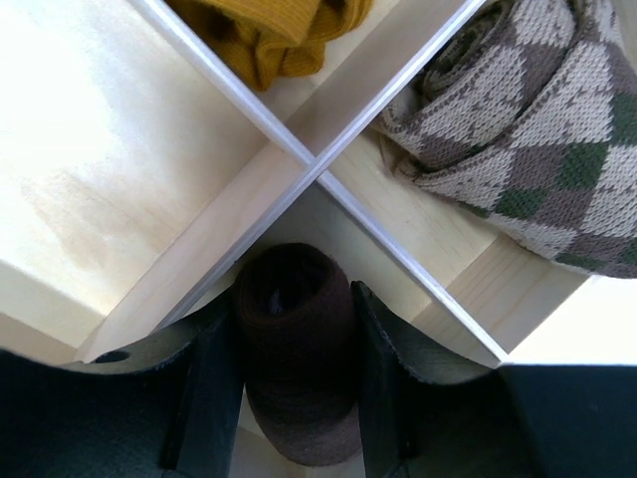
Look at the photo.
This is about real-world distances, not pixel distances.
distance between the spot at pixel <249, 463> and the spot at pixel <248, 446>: 9 mm
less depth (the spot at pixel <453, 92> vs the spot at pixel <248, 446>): The spot at pixel <453, 92>
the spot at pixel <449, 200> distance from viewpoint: 125 mm
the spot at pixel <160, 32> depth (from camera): 112 mm
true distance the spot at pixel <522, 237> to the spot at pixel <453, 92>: 61 mm
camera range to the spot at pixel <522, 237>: 131 mm
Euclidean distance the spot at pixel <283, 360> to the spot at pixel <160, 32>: 101 mm
